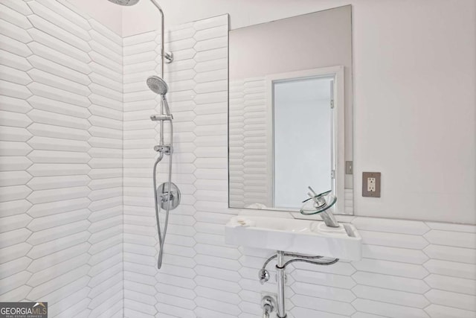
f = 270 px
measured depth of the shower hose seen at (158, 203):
143 centimetres.
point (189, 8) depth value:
139 centimetres.
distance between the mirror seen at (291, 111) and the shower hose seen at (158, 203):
83 centimetres.
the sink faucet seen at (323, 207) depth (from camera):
104 centimetres.
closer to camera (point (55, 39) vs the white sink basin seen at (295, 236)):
The white sink basin seen at (295, 236).
